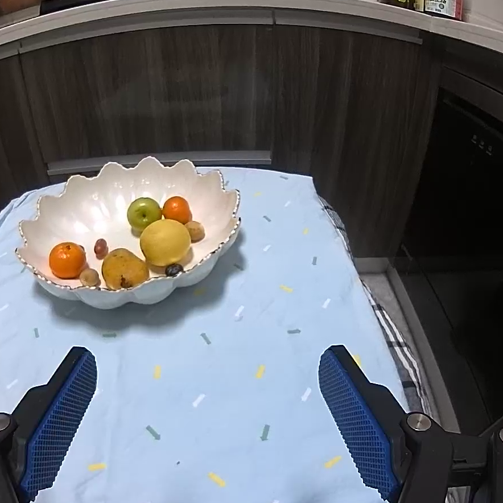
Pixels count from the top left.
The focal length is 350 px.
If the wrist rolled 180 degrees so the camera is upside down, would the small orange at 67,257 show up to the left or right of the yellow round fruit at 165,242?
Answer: right
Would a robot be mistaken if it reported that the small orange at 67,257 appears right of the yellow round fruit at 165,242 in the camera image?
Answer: yes
